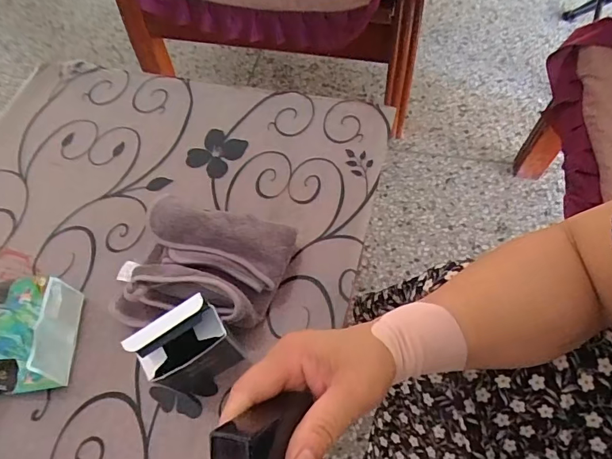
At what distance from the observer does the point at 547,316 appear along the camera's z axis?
1.016ft

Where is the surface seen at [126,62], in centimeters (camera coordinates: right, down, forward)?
(-50.8, -47.5, 128.3)

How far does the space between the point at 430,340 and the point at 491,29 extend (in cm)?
132.5

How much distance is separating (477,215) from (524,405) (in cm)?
69.4

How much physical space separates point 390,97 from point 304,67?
291 mm

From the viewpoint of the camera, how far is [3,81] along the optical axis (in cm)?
128.2

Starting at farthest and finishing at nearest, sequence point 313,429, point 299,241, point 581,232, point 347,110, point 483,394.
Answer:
point 347,110, point 299,241, point 483,394, point 581,232, point 313,429

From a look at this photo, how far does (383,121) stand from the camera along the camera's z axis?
0.61 meters

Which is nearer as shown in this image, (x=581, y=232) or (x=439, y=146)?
(x=581, y=232)

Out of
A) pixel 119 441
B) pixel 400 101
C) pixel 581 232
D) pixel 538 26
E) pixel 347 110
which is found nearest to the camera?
pixel 581 232

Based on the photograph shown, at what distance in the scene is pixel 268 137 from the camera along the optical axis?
2.023 feet

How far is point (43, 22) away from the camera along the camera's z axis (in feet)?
4.45

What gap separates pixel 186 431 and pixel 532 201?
0.89 metres

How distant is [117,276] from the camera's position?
522mm

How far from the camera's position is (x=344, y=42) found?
0.88 metres

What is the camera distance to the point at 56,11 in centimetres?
137.4

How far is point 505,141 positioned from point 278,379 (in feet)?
3.39

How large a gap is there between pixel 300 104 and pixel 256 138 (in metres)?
0.08

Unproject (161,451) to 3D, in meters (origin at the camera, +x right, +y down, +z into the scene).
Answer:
(-0.137, 0.211, 0.429)

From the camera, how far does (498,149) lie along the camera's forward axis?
1091mm

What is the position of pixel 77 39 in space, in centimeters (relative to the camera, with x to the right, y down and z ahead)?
(-66.2, -55.3, 131.8)

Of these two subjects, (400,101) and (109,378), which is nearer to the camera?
(109,378)
